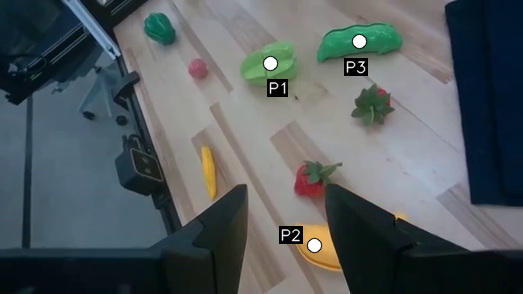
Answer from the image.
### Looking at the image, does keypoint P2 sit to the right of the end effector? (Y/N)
Y

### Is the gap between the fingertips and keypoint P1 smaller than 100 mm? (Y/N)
N

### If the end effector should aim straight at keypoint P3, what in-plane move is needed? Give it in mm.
right by 98 mm / up by 64 mm

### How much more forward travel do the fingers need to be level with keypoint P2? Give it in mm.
84 mm

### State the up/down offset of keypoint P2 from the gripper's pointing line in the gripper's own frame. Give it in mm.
down by 98 mm

